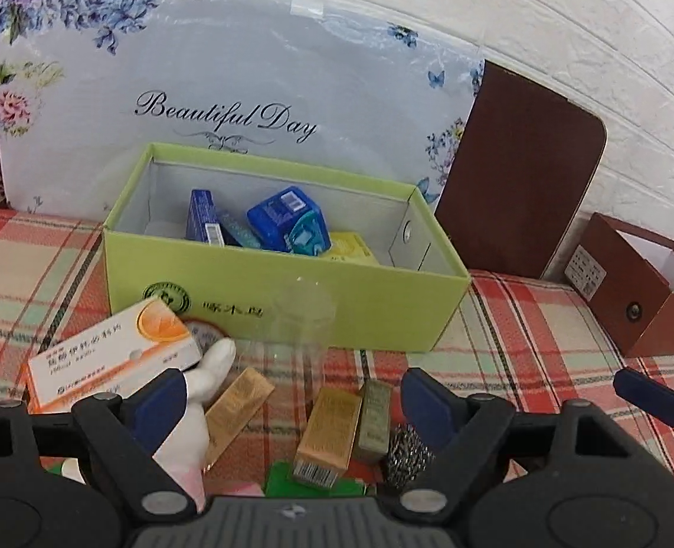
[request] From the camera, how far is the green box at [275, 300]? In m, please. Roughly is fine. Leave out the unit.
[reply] 0.32
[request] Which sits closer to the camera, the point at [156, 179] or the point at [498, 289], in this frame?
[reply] point at [156, 179]
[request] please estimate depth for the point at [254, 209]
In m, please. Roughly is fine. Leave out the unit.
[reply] 0.41
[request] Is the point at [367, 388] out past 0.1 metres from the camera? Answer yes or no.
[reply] yes
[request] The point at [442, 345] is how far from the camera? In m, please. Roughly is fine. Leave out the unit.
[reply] 0.41
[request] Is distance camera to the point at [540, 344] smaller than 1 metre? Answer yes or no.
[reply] yes
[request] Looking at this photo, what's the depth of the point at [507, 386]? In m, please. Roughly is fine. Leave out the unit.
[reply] 0.39
